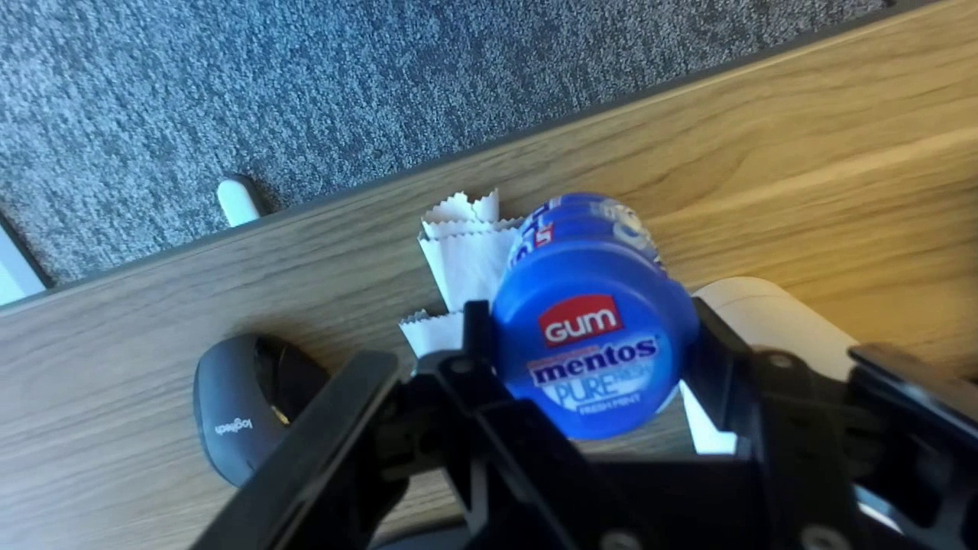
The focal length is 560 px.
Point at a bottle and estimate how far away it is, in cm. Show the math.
Position in the image: (592, 310)
Edges: (501, 284), (686, 353)
Size in the image = sqrt((686 - 501)^2 + (353 - 284)^2) = 197 px
Physical size ≈ 5.1 cm
Depth = focal length * physical size / size in the image = 560 * 5.1 / 197 = 14.5 cm
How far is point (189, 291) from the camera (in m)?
0.271
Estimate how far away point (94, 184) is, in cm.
104.6
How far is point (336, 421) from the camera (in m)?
0.103
